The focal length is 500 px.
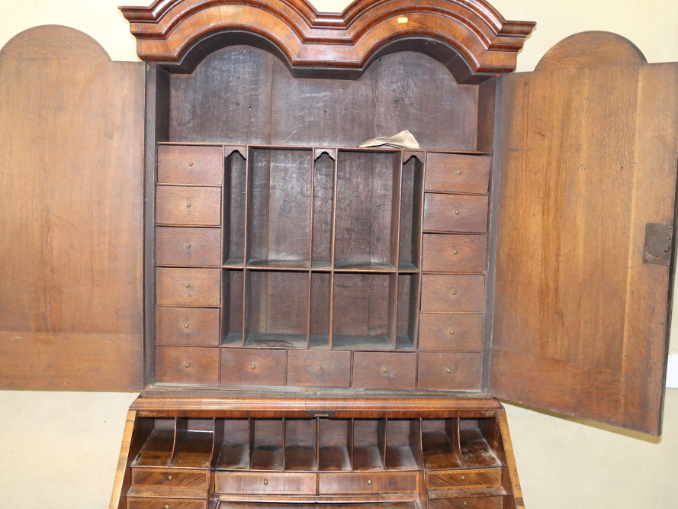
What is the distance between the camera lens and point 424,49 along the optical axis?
203cm

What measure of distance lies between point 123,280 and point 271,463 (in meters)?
0.91

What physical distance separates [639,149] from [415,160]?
0.84 metres

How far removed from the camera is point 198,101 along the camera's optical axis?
82.8 inches

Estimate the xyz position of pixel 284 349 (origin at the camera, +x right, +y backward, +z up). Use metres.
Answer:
(-0.22, -1.95, -0.37)

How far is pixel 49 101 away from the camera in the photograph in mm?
1780

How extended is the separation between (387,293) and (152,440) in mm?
1157

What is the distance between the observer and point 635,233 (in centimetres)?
162

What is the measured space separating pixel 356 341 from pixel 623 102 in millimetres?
1292

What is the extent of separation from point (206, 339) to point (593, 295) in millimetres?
1410

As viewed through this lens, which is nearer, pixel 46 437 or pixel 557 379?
pixel 557 379

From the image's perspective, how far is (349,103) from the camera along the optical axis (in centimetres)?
215

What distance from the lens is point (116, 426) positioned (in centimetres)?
241

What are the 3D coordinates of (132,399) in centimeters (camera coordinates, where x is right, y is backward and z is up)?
(-100, -239, -70)

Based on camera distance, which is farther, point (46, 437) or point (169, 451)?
point (46, 437)

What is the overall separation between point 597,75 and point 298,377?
1510 millimetres

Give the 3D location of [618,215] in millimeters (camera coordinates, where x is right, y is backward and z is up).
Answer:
(915, -1652, 128)

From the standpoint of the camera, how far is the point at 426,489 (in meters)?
1.87

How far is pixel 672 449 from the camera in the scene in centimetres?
242

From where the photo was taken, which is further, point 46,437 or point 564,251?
point 46,437

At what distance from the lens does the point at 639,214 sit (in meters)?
1.61
